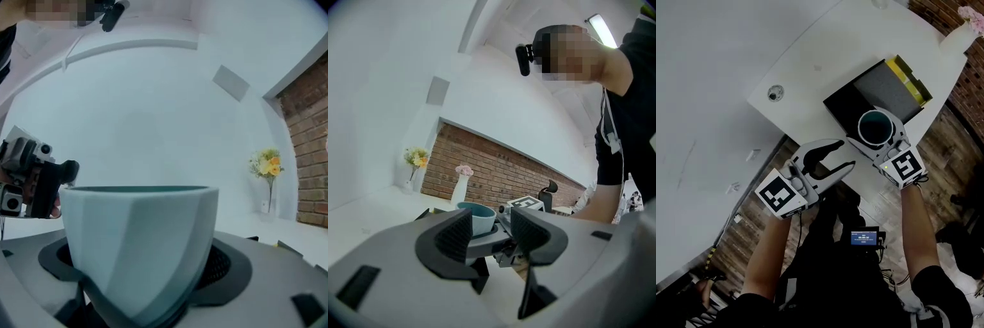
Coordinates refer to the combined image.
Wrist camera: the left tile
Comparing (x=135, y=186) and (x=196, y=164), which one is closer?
(x=135, y=186)

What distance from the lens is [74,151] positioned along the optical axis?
455mm

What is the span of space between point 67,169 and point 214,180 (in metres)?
0.558

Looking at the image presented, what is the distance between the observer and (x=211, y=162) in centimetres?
53.0

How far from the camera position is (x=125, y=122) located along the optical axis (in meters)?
0.514

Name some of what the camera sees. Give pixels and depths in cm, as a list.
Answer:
- cup [141, 243]: 4.3 cm

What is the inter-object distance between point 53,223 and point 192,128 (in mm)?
914

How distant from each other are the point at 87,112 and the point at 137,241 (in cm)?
71.1

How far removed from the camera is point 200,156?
528 mm

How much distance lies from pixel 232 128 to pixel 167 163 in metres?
0.436

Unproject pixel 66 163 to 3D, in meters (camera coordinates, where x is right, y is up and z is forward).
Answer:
(-0.101, 0.002, 0.085)

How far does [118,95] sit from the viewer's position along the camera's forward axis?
53.9 cm

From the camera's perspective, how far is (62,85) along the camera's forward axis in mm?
516

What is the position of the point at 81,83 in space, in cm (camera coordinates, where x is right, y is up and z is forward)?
(-54.6, 59.6, 53.3)

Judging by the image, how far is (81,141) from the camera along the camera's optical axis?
46.9 cm

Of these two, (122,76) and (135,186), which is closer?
(135,186)

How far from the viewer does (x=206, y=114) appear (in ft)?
1.889
